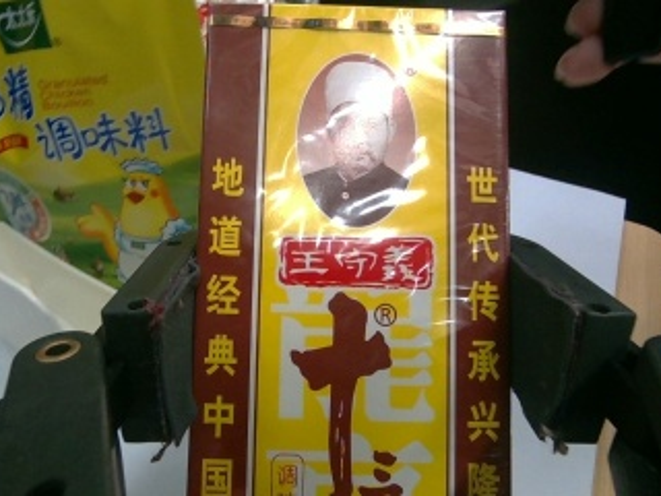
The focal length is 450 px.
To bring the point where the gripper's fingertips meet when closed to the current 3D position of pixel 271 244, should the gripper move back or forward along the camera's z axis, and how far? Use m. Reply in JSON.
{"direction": "back", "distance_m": 0.031}

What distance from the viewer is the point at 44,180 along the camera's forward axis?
0.675ft

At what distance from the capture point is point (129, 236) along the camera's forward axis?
0.217m

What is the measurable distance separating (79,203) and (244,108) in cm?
16.3

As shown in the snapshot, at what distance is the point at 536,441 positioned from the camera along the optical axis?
9.16 inches

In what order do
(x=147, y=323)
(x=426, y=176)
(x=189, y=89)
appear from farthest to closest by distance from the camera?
(x=189, y=89) > (x=426, y=176) > (x=147, y=323)

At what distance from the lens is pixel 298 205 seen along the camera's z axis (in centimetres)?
8.4

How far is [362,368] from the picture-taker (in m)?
0.080

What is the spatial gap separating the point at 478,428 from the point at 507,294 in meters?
0.024

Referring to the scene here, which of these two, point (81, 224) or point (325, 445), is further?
point (81, 224)

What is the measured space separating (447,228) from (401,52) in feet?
0.116

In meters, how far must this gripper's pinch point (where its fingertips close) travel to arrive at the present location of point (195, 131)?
0.113

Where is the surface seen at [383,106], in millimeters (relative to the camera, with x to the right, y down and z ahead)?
(10, -27, 86)

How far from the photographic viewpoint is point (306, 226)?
8.3 centimetres

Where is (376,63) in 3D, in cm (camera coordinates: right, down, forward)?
(0.9, -3.6, 8.7)

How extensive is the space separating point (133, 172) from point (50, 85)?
4.8 centimetres

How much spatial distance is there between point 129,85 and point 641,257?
0.422 meters

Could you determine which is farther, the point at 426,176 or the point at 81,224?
the point at 81,224

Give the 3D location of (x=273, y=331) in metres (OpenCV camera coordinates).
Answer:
(-0.010, 0.015, 0.080)

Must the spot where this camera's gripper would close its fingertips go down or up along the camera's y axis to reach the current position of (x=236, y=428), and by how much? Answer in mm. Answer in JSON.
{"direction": "down", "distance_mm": 24}

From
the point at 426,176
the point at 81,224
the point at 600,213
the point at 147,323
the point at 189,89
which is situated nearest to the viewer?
the point at 147,323

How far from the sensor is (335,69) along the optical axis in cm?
8.7

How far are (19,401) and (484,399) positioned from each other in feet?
0.235

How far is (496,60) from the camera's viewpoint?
0.291 ft

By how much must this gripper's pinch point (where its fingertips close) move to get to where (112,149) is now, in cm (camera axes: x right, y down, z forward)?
(-9.9, -5.1, 7.9)

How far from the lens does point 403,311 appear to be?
0.082 meters

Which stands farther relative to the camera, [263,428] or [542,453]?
[542,453]
